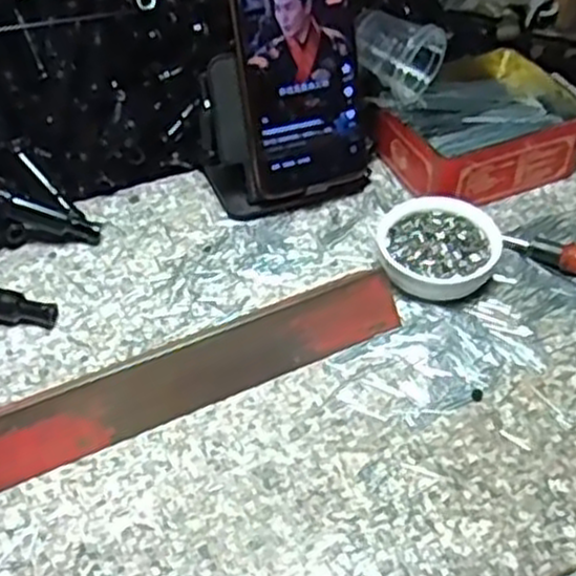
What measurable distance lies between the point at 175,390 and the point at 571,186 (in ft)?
1.048

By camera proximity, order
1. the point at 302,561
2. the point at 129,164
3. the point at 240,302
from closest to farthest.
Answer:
the point at 302,561 → the point at 240,302 → the point at 129,164

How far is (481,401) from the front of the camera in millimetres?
443

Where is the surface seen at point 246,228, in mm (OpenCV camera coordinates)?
(-28, -40, 543)

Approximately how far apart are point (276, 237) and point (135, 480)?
195 mm

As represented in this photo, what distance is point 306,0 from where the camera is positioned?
50.3 cm

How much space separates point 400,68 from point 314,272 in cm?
15.9

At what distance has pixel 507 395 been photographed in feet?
1.458

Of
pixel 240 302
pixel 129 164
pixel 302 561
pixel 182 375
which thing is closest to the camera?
pixel 302 561

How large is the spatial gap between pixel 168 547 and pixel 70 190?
27.5 centimetres

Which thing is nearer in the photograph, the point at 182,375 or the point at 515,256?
the point at 182,375

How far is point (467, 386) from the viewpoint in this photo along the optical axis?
17.65 inches

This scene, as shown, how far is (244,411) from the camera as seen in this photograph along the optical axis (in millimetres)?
438

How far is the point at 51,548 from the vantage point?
1.254ft

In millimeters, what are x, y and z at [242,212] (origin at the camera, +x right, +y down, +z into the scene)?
(-31, -51, 549)

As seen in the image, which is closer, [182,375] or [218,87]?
[182,375]

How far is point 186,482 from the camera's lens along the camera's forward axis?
40.7 centimetres

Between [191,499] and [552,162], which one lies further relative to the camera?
[552,162]

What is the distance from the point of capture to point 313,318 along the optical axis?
0.463 metres

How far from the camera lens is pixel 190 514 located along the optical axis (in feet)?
1.296

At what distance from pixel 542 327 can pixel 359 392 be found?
120 mm

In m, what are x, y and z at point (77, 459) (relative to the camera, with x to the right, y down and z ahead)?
(-0.108, 0.088, 0.413)

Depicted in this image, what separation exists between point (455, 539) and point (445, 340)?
4.87 inches
